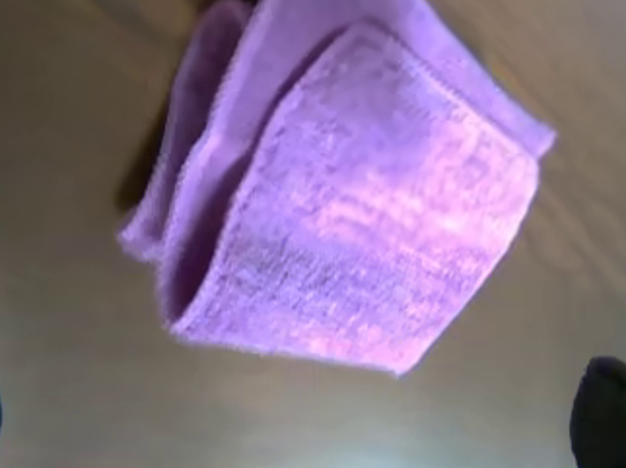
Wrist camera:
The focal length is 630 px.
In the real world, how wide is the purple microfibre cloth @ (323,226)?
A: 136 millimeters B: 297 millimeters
A
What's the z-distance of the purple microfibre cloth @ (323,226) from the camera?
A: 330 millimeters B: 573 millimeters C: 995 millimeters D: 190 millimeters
D
